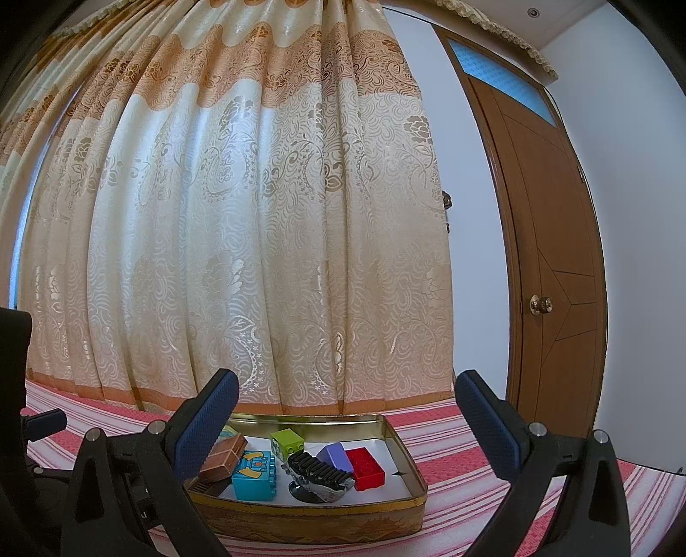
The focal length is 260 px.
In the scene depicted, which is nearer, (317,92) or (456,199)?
(317,92)

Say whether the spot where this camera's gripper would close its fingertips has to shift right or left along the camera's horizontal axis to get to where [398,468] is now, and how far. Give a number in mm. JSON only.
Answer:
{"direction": "right", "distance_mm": 61}

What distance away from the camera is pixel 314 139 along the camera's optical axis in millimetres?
438

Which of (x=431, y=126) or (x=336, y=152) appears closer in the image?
(x=336, y=152)

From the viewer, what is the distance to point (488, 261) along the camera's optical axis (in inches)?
25.26

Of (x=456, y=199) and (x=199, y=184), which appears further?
(x=456, y=199)

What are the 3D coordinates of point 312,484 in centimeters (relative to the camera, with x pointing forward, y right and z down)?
(20.6, -3.3, 18.4)

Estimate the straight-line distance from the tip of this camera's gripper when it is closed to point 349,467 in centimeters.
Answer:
17.8

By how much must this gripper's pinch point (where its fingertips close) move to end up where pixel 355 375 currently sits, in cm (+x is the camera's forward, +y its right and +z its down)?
(33.4, 1.5, 10.8)

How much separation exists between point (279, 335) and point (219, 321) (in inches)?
4.34

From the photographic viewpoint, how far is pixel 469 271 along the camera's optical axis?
62.5 cm

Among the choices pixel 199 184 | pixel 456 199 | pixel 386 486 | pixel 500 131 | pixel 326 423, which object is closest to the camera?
pixel 386 486

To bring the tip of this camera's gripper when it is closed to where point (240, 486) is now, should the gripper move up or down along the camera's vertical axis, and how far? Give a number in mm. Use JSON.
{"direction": "down", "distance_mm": 155}

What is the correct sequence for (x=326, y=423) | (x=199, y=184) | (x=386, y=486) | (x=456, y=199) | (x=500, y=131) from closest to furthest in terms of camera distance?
(x=386, y=486) < (x=326, y=423) < (x=199, y=184) < (x=456, y=199) < (x=500, y=131)

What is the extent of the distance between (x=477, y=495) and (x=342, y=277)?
0.39 m

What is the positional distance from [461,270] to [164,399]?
73.1cm

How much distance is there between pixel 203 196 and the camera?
0.42 meters

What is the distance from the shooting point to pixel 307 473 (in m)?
0.21

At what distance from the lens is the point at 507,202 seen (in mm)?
679

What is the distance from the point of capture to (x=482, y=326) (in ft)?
2.06

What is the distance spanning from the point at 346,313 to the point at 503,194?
646mm

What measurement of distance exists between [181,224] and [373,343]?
0.43m

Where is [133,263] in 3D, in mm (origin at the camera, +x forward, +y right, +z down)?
(405, -432, -64)

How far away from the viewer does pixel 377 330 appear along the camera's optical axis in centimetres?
47.1

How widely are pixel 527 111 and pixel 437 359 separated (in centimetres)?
123.8

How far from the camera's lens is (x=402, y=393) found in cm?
49.9

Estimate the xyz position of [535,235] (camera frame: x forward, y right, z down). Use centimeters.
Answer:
(70.0, 63.3, -20.2)
